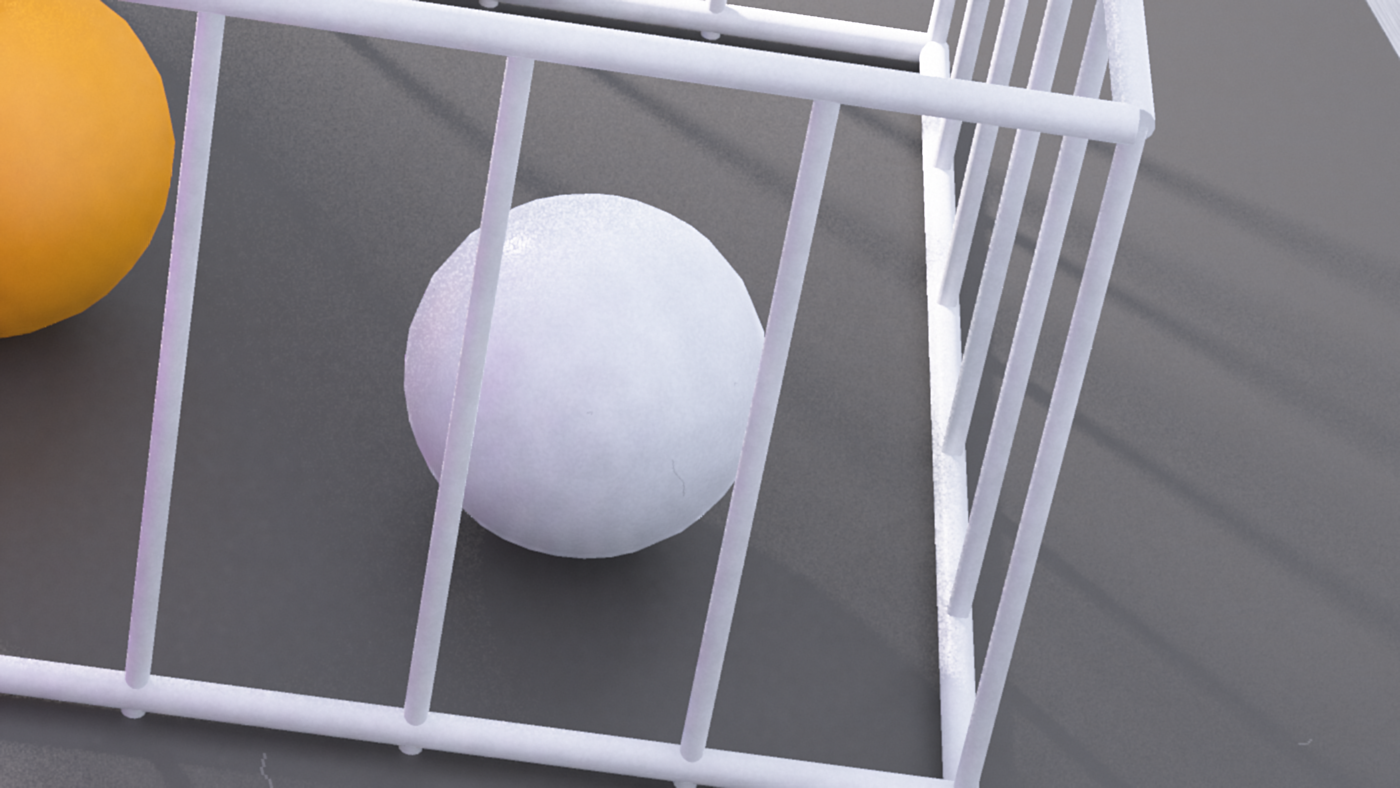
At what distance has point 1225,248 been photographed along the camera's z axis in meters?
0.943

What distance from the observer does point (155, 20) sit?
948 millimetres

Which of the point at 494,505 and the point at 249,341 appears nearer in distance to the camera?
the point at 494,505

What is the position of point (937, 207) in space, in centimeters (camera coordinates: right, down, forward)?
(4.7, -3.7, 92.6)

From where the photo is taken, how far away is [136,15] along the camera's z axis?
94.8 cm

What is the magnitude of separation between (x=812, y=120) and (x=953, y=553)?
0.151m

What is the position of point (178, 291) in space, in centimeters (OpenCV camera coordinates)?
(-8.1, -1.6, 72.9)

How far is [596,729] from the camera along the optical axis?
797mm

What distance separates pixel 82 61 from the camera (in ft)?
2.708

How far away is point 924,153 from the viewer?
0.945m

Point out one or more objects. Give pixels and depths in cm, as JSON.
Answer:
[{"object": "ball", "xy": [592, 376], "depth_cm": 79.1}]

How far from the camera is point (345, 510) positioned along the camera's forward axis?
0.833m

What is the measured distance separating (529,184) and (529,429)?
138 millimetres

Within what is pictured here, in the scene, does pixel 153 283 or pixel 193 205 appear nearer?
pixel 193 205

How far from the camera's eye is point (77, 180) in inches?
32.31

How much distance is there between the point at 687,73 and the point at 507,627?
0.147 meters

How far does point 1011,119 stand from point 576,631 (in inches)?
6.10

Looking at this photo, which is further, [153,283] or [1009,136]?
[1009,136]
